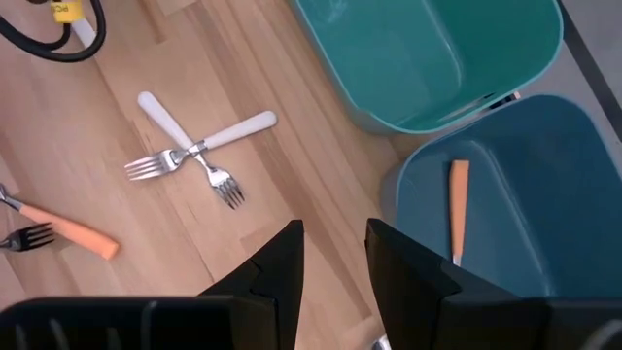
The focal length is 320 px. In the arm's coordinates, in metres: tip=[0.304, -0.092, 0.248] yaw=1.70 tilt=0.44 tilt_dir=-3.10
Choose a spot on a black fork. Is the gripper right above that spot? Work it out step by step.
Black fork: at (31, 237)
Where the gripper would land: (308, 210)
Error right in the image: about -0.301 m
Error up in the image: about -0.029 m
Image right, in the arm's axes = (cos(yaw), sin(yaw)) = (cos(1.70), sin(1.70)) = (-0.129, 0.992)
Image up, in the arm's axes = (-sin(yaw), cos(yaw)) = (-0.992, -0.129)
Move = error right * image right + error up * image up = -0.301 * (-0.129, 0.992) + (-0.029) * (-0.992, -0.129) = (0.068, -0.295) m
New position = tip + move = (0.304, -0.092) + (0.068, -0.295) = (0.372, -0.387) m
Distance to move = sqrt(0.068^2 + (-0.295)^2) = 0.303 m
Lined up (within 0.02 m)? 0.303 >= 0.02, so no
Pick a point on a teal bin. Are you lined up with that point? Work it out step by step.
Teal bin: at (426, 58)
Where the gripper would land: (308, 210)
Error right in the image: about 0.140 m
Error up in the image: about 0.180 m
Image right, in the arm's axes = (cos(yaw), sin(yaw)) = (cos(1.70), sin(1.70)) = (-0.129, 0.992)
Image up, in the arm's axes = (-sin(yaw), cos(yaw)) = (-0.992, -0.129)
Move = error right * image right + error up * image up = 0.140 * (-0.129, 0.992) + 0.180 * (-0.992, -0.129) = (-0.197, 0.116) m
New position = tip + move = (0.304, -0.092) + (-0.197, 0.116) = (0.107, 0.024) m
Distance to move = sqrt((-0.197)^2 + 0.116^2) = 0.229 m
Lined up (within 0.02 m)? 0.229 >= 0.02, so no
